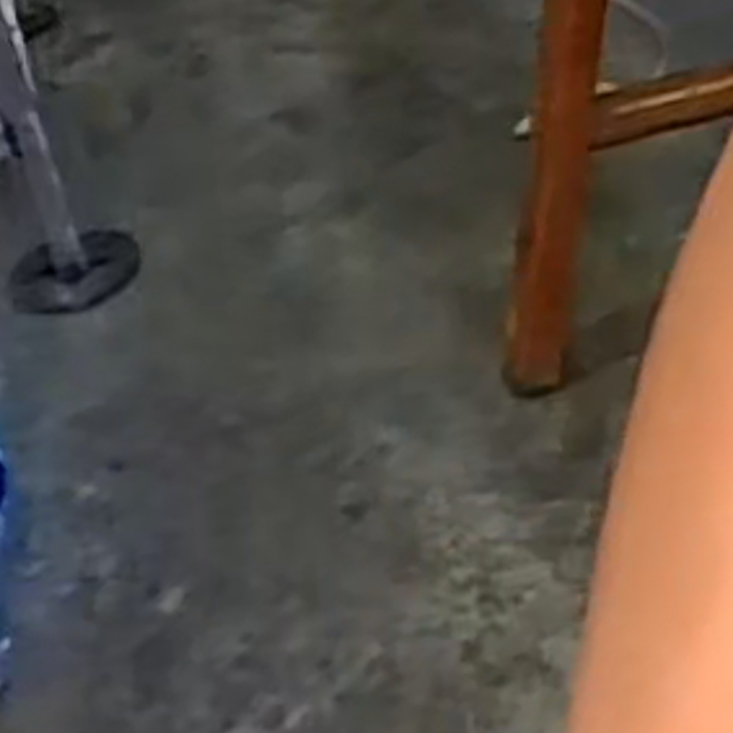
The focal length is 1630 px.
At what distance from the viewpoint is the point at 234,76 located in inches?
62.80

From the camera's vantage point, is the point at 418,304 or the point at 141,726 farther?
the point at 418,304

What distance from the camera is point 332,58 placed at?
1.56 metres

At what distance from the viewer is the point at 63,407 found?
120.7cm

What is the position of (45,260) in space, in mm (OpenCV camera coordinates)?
(-260, -87, 1347)

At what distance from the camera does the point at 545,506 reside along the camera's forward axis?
1037 millimetres

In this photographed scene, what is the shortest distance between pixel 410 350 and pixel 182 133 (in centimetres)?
45.1

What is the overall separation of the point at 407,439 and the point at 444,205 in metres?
0.28

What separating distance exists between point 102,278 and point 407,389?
0.31 metres

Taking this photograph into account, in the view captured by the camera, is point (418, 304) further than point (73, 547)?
Yes

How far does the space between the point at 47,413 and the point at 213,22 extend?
0.61 metres

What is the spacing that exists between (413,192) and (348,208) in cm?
5.5

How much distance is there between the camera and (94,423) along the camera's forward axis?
3.879 ft

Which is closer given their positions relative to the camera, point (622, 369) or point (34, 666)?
point (34, 666)

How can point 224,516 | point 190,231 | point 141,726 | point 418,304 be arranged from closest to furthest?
point 141,726 → point 224,516 → point 418,304 → point 190,231

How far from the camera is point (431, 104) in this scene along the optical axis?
1456 mm

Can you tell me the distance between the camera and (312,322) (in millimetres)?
1220

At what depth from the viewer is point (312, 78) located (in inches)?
60.77

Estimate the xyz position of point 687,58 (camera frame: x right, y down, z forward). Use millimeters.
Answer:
(298, -286, 1482)

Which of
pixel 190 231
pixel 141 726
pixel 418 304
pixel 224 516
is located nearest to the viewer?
pixel 141 726

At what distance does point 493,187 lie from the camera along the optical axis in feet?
4.36

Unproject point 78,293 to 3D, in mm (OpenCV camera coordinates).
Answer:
(-228, -59, 1319)

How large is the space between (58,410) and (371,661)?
1.180 feet
